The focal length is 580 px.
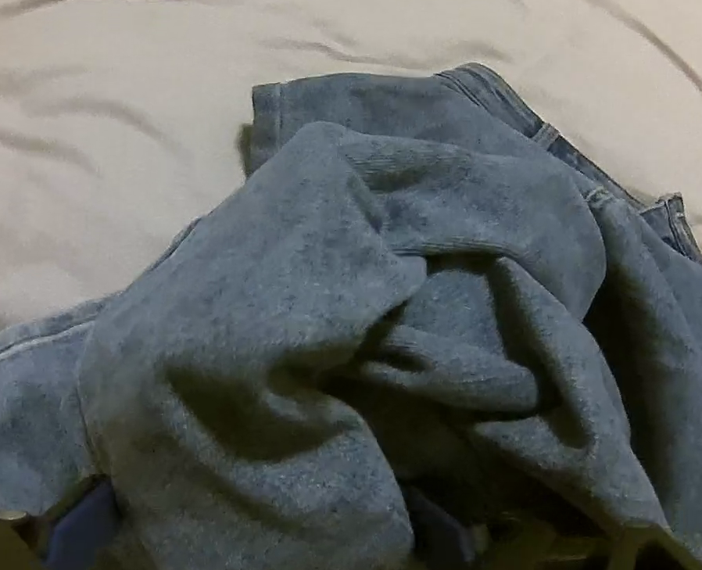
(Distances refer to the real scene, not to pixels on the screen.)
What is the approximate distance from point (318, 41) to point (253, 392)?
0.289 metres

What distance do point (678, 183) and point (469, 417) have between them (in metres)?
0.285

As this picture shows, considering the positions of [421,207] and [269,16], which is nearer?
[421,207]

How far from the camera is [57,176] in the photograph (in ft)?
0.839

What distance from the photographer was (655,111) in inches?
15.42

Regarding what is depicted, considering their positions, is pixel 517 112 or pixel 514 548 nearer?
pixel 514 548

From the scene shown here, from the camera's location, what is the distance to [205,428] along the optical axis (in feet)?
0.456

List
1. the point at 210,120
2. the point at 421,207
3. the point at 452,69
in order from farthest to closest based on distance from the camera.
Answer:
the point at 452,69
the point at 210,120
the point at 421,207

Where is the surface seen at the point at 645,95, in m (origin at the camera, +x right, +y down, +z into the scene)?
(0.233, -0.152, 0.400)

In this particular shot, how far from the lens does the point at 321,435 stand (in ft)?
0.465

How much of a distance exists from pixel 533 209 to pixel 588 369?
7.1 centimetres

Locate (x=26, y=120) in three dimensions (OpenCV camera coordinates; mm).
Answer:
(-174, -97, 277)

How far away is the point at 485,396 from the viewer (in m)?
0.163

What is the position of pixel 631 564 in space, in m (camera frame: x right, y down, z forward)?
(0.045, 0.041, 0.075)

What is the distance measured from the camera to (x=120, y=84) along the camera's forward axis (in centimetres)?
30.5

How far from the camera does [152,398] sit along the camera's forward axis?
13.7 cm

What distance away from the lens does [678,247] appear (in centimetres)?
31.7

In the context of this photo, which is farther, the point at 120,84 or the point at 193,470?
the point at 120,84

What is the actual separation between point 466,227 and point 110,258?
14.5 cm

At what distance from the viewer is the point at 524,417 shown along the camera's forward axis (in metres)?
0.169

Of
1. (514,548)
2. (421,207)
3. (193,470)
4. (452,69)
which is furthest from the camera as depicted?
(452,69)

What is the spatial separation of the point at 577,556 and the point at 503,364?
8.8 cm

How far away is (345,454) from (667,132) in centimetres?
37.3
